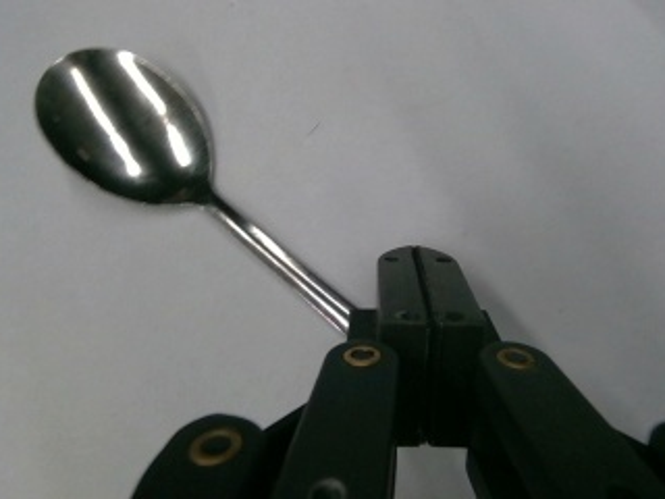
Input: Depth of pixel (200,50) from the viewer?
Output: 5.6 inches
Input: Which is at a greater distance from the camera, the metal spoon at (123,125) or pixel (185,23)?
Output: pixel (185,23)
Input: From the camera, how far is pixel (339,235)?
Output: 4.6 inches
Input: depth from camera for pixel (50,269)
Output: 5.2 inches
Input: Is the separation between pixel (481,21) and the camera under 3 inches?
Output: no
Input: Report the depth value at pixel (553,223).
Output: 4.2 inches
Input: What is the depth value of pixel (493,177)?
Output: 4.5 inches
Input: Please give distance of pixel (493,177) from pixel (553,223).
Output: 0.7 inches
